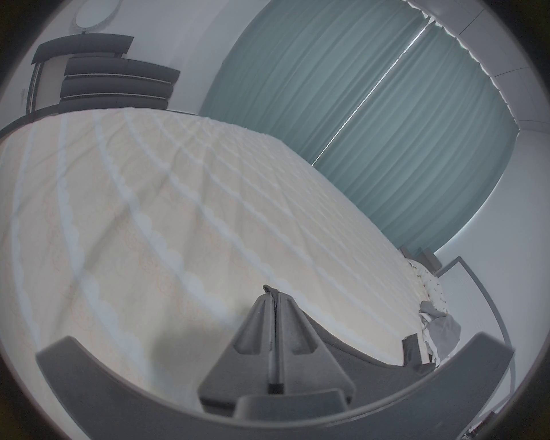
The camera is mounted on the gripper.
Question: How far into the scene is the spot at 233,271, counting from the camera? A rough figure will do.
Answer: 6 in

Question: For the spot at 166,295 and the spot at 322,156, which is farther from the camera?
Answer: the spot at 322,156

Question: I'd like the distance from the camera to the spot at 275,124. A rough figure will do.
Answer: 56 in

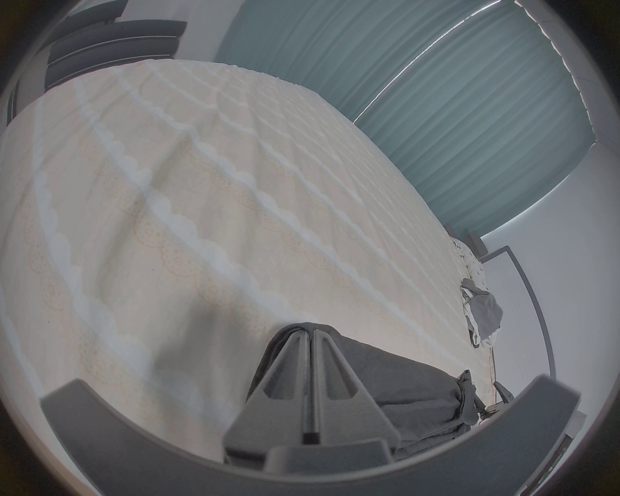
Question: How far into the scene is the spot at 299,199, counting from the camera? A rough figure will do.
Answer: 7 in

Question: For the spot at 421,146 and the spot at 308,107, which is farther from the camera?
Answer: the spot at 421,146

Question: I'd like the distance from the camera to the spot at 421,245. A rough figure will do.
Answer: 16 in

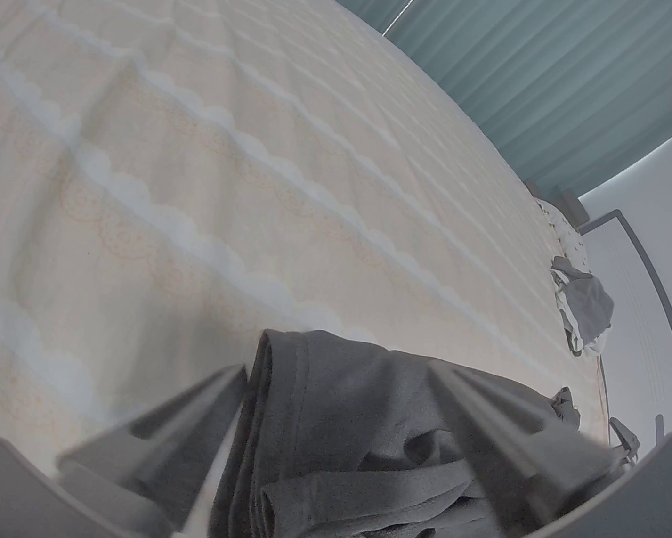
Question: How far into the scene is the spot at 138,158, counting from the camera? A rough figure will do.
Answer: 4 in

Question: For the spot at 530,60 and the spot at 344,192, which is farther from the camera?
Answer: the spot at 530,60

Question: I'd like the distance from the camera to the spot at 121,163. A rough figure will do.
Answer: 4 in

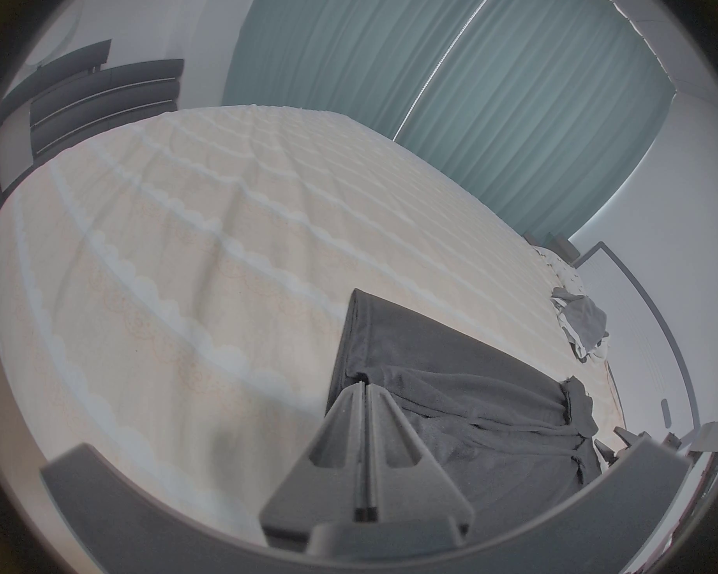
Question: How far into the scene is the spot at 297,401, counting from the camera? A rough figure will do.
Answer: 4 in

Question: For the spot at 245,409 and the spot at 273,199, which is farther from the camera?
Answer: the spot at 273,199

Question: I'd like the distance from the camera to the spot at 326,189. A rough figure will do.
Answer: 11 in

